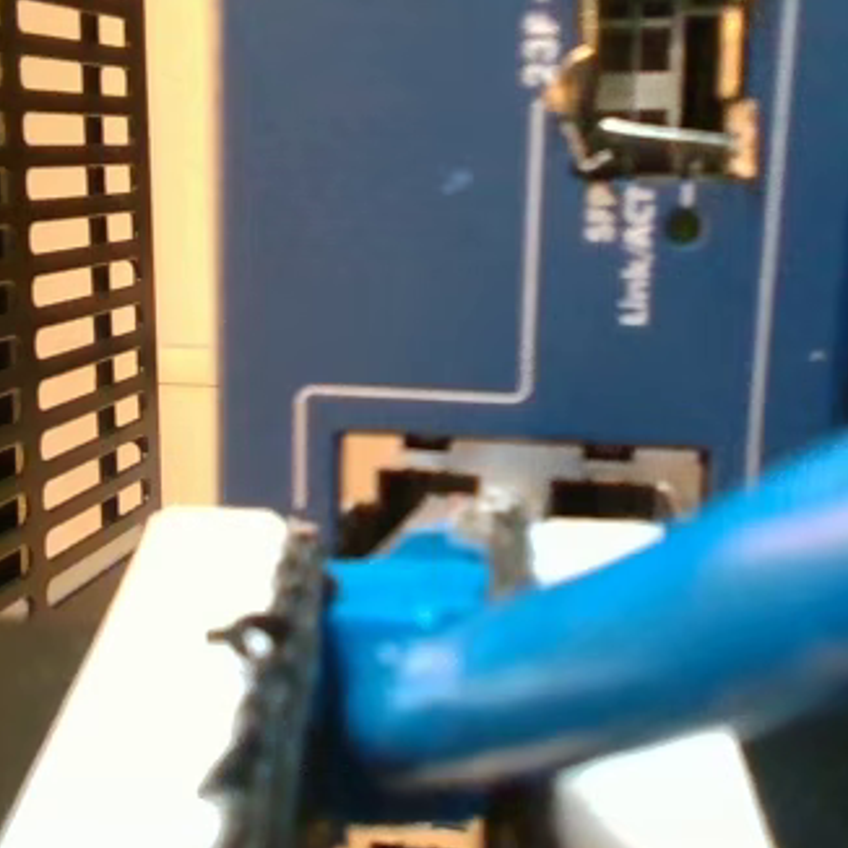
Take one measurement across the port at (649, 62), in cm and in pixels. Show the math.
Physical size ≈ 1.1 cm
Edges: (565, 62), (745, 62)
Apparent size = 745 - 565 = 180 px
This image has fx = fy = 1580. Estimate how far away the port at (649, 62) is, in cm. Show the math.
Depth = focal length · physical size / apparent size = 1580 · 1.1 / 180 = 9.7 cm
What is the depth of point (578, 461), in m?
0.11
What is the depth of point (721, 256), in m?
0.10
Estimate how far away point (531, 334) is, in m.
0.11
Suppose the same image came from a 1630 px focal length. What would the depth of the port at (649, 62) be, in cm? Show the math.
Depth = focal length · physical size / apparent size = 1630 · 1.1 / 180 = 10.0 cm
